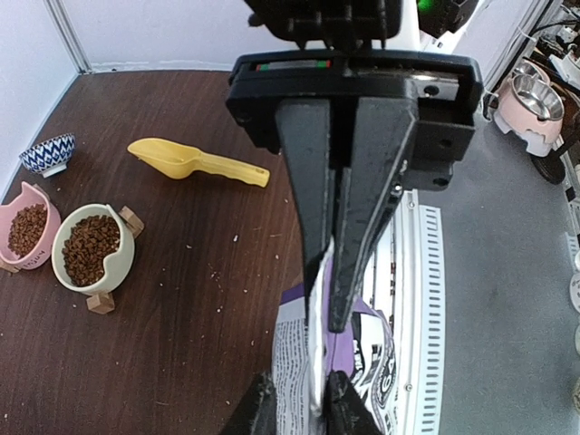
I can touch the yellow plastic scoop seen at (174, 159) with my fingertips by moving 189 millimeters to the left, 4 millimeters up and 363 millimeters forward.
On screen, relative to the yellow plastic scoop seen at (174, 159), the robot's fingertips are lower.
